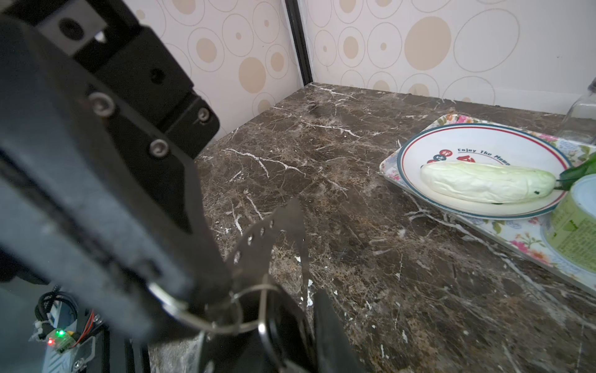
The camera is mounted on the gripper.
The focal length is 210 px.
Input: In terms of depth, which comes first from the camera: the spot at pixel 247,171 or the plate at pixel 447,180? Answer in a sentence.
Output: Of the spot at pixel 247,171 and the plate at pixel 447,180, nearest the camera position is the plate at pixel 447,180.
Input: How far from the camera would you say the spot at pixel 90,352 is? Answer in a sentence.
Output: The spot at pixel 90,352 has a depth from the camera of 287 mm.
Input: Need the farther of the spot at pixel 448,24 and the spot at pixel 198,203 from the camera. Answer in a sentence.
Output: In this photo, of the spot at pixel 448,24 and the spot at pixel 198,203, the more distant one is the spot at pixel 448,24.
